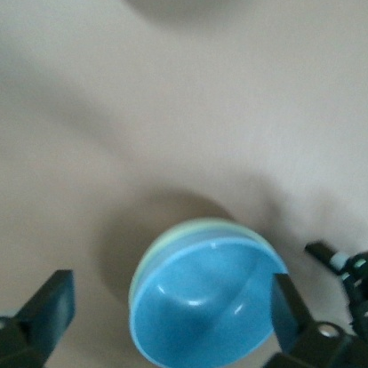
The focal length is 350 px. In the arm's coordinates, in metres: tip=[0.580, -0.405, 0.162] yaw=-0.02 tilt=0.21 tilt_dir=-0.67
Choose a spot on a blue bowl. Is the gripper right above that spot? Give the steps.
Blue bowl: at (206, 305)
Going straight down, the gripper lands at: (154, 194)
Error right in the picture ≈ 0.043 m
Error up in the picture ≈ -0.107 m
Picture right, in the arm's axes = (cos(yaw), sin(yaw)) = (cos(-0.02), sin(-0.02)) = (1.000, -0.020)
Picture up, in the arm's axes = (-sin(yaw), cos(yaw)) = (0.020, 1.000)
Move = error right × picture right + error up × picture up = 0.043 × (1.000, -0.020) + (-0.107) × (0.020, 1.000) = (0.041, -0.108) m
Target = tip + move = (0.580, -0.405) + (0.041, -0.108) = (0.621, -0.513) m
Length of the move = √(0.041² + (-0.108)²) = 0.116 m
Lined up (within 0.02 m)? 0.116 ≥ 0.02, so no
